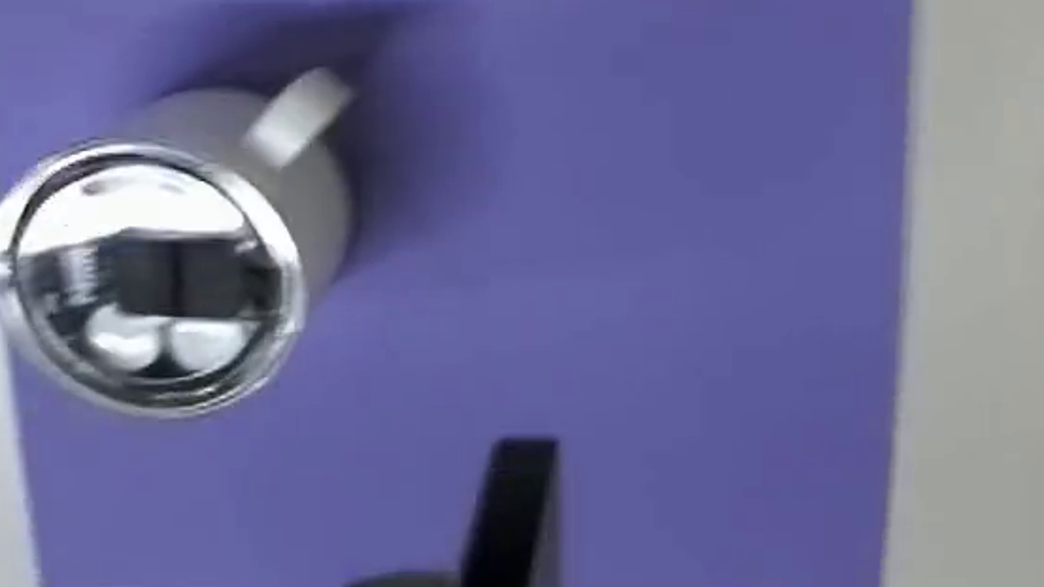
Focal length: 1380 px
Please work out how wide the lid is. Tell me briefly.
Side to side, the width of the lid is about 0.083 m.

